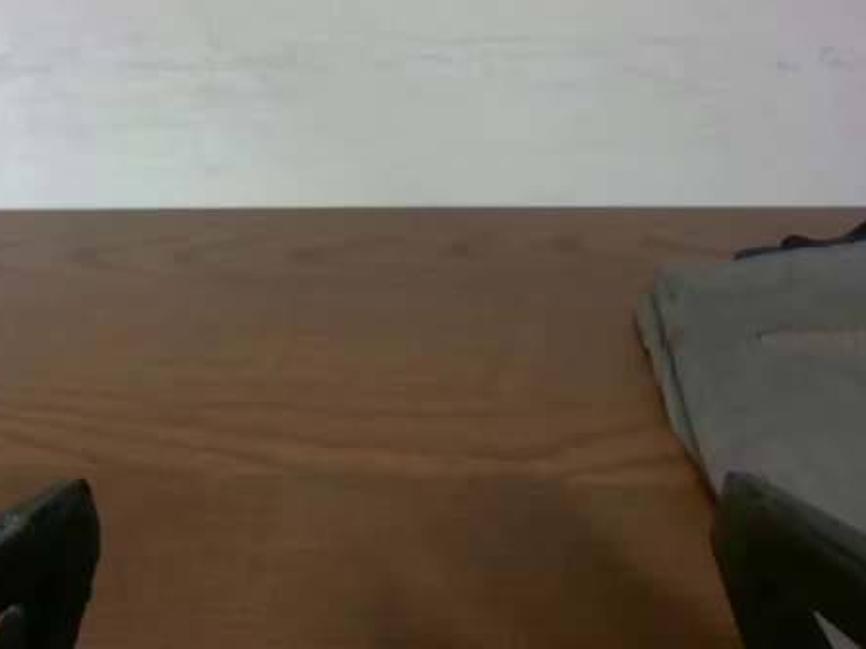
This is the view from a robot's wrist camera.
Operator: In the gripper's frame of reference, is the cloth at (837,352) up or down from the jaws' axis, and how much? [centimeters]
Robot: Go 8.7 centimeters down.
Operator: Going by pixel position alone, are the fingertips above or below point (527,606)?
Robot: The fingertips appear above point (527,606) in the photo.
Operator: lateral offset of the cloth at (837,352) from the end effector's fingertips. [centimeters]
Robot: My estimate is 22.4 centimeters to the right.
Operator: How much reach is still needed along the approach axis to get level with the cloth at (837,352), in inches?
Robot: That'd be 8.3 inches.
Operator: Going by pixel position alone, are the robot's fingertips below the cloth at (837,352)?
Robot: Yes.
